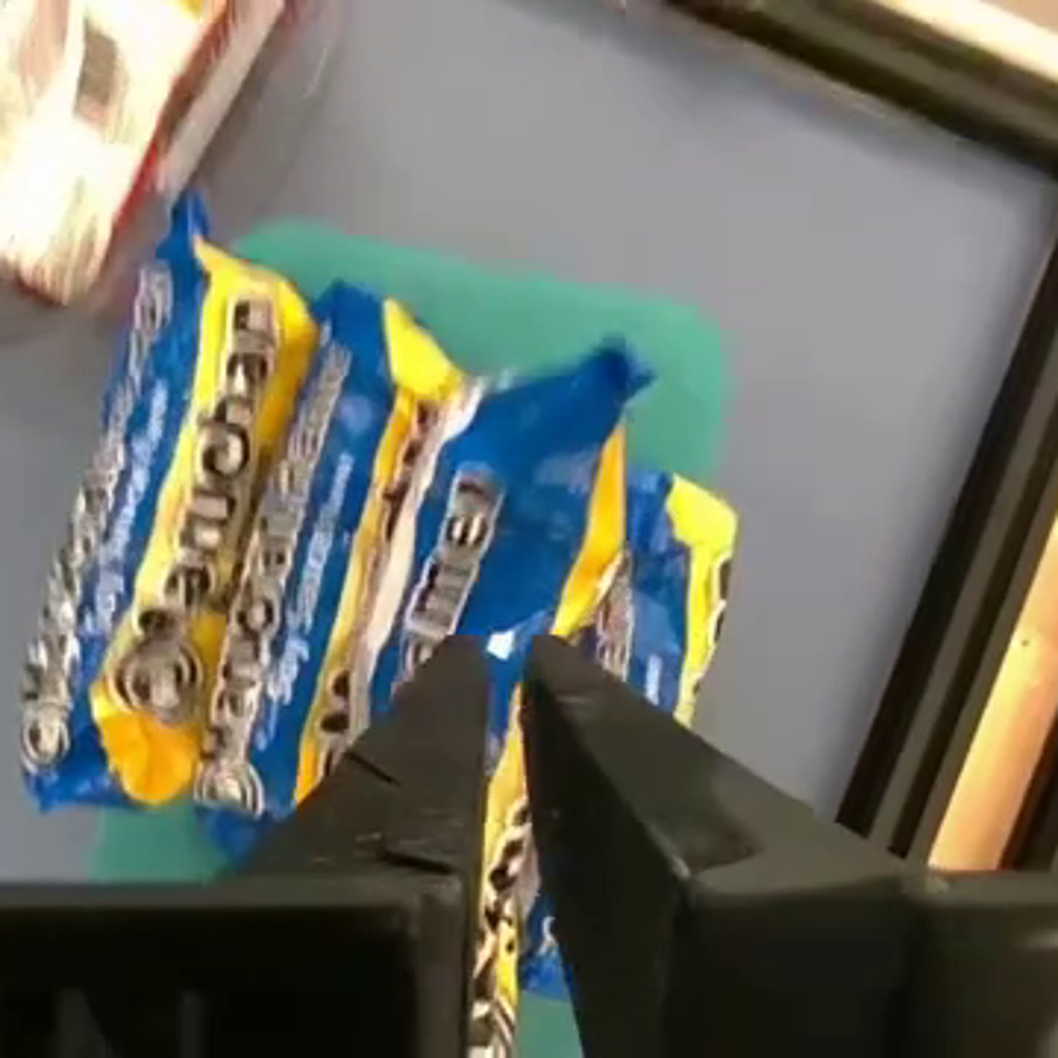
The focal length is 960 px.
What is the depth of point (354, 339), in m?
0.195
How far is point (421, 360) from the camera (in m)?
0.196
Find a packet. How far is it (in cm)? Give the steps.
Position in the image: (218, 339)
Endpoints: (87, 800), (237, 262)
Size in pixels = √((237 − 87)² + (800 − 262)²) = 559 px
Real size ≈ 11.1 cm
Distance from the camera = focal length × real size / size in pixels = 960 × 11.1 / 559 = 19.1 cm
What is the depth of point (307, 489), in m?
0.193
